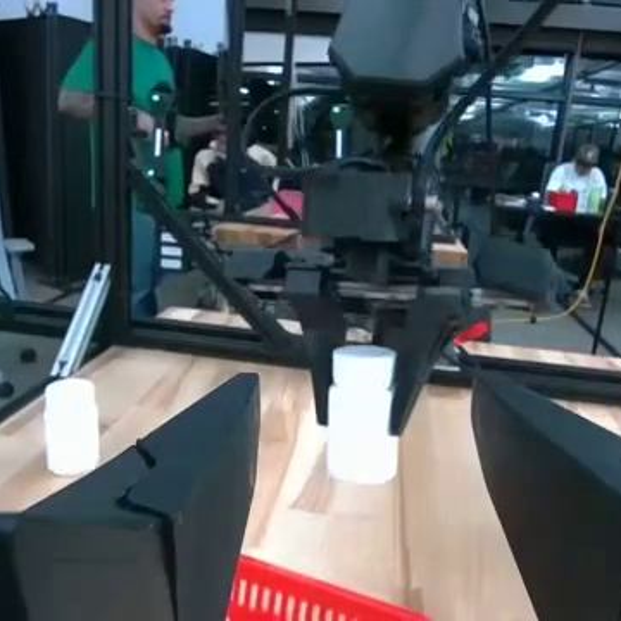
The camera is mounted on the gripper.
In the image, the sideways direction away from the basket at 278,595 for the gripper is right.
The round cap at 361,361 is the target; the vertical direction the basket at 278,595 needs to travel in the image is up.
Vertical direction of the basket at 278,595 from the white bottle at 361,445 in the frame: down
